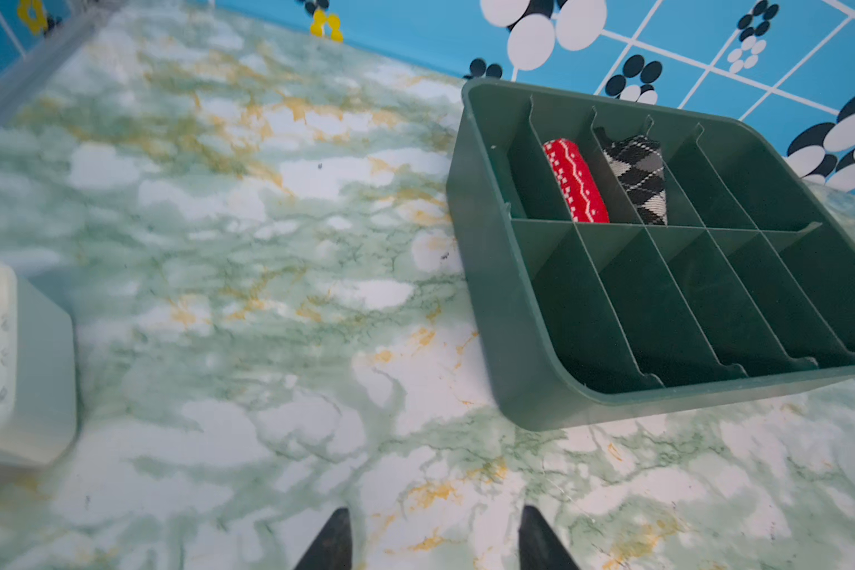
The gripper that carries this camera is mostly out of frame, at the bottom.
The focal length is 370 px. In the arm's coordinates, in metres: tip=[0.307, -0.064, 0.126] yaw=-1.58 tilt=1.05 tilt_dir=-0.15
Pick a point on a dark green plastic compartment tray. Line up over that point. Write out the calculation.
Dark green plastic compartment tray: pixel (735, 303)
Where the gripper would land: (370, 547)
Gap right in the image ≈ 0.236 m
Gap up in the image ≈ 0.135 m
Image right, in the arm's axes = (cos(yaw), sin(yaw)) = (cos(-1.58), sin(-1.58)) = (-0.009, -1.000)
Image up, in the arm's axes = (-sin(yaw), cos(yaw)) = (1.000, -0.009)
Move = gap right × image right + gap up × image up = 0.236 × (-0.009, -1.000) + 0.135 × (1.000, -0.009) = (0.133, -0.237) m
Target = tip + move = (0.307, -0.064) + (0.133, -0.237) = (0.440, -0.301) m
Distance to move = √(0.133² + (-0.237)²) = 0.272 m
Lined up already (within 0.02 m)? 0.272 ≥ 0.02, so no
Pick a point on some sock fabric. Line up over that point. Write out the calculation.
Sock fabric: pixel (635, 159)
Where the gripper would land: (370, 547)
Gap right in the image ≈ 0.190 m
Gap up in the image ≈ 0.258 m
Image right, in the arm's axes = (cos(yaw), sin(yaw)) = (cos(-1.58), sin(-1.58)) = (-0.009, -1.000)
Image up, in the arm's axes = (-sin(yaw), cos(yaw)) = (1.000, -0.009)
Move = gap right × image right + gap up × image up = 0.190 × (-0.009, -1.000) + 0.258 × (1.000, -0.009) = (0.256, -0.192) m
Target = tip + move = (0.307, -0.064) + (0.256, -0.192) = (0.563, -0.256) m
Distance to move = √(0.256² + (-0.192)²) = 0.320 m
Lined up already (within 0.02 m)? 0.320 ≥ 0.02, so no
